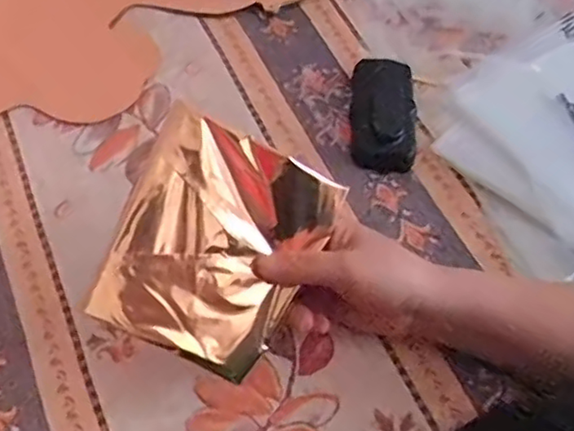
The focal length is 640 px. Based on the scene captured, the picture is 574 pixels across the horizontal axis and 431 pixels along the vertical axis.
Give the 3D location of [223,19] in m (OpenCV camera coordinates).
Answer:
(-0.057, -0.178, 0.583)

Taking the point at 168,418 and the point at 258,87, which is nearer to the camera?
the point at 168,418

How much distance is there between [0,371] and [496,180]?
1.244 ft

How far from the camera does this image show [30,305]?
440mm

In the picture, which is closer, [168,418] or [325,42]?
[168,418]

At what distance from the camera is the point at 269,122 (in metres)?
0.524

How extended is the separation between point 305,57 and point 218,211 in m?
0.235

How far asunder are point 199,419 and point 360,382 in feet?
0.352

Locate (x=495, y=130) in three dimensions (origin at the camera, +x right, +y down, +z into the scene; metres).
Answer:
(0.168, -0.069, 0.520)

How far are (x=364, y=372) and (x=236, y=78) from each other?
0.891 ft

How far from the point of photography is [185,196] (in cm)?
38.4

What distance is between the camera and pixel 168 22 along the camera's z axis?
1.890ft

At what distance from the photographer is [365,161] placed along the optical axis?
0.510 m

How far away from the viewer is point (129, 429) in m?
0.403

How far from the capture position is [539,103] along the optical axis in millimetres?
539

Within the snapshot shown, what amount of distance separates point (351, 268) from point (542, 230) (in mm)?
179

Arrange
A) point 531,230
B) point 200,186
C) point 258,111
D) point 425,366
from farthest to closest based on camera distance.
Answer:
point 258,111 → point 531,230 → point 425,366 → point 200,186

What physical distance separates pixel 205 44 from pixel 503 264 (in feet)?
1.024

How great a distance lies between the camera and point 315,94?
0.544 metres

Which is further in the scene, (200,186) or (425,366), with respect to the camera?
(425,366)

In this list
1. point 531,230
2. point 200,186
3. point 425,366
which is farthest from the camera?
point 531,230

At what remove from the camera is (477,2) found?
59.0 centimetres

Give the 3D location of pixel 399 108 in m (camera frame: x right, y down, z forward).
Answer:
(0.092, -0.088, 0.527)
